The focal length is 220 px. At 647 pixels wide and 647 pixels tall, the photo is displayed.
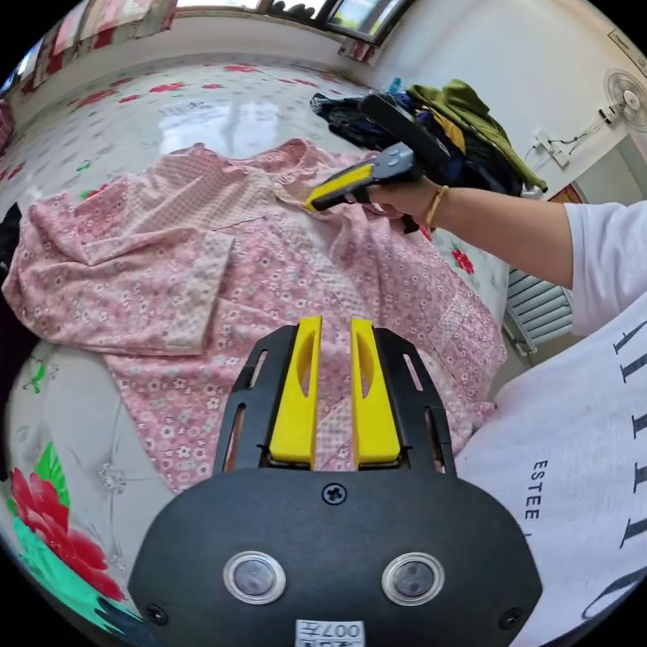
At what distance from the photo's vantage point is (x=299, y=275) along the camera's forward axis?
35.2cm

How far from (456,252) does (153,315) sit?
28.86 inches

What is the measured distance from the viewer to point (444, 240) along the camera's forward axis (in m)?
0.576

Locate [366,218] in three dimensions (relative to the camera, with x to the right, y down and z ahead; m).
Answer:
(0.091, -0.231, 0.456)

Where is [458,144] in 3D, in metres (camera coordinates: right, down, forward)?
(0.545, -0.747, 0.638)

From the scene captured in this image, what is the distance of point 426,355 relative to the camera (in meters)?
0.358

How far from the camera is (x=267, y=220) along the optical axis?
0.364 metres

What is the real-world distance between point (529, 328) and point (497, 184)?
6.120 ft

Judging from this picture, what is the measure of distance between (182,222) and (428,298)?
0.484 metres

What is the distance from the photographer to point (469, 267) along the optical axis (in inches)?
22.56

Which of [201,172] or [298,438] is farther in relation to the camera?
[201,172]

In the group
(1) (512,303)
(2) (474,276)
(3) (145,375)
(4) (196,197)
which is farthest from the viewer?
(1) (512,303)

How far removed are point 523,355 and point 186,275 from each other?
2.878 meters

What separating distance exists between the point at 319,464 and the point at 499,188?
44.09 inches

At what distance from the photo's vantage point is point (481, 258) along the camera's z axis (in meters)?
0.640

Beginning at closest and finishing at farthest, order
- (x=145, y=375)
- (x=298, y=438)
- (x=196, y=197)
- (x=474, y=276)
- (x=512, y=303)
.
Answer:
1. (x=298, y=438)
2. (x=145, y=375)
3. (x=196, y=197)
4. (x=474, y=276)
5. (x=512, y=303)

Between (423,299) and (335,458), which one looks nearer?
(335,458)

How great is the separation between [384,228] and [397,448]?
487mm

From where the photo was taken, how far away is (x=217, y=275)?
0.931ft

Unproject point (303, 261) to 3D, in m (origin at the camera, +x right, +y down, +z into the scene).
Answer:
(-0.033, -0.102, 0.362)

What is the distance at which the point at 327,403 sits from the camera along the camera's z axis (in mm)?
292

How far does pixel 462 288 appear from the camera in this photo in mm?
489
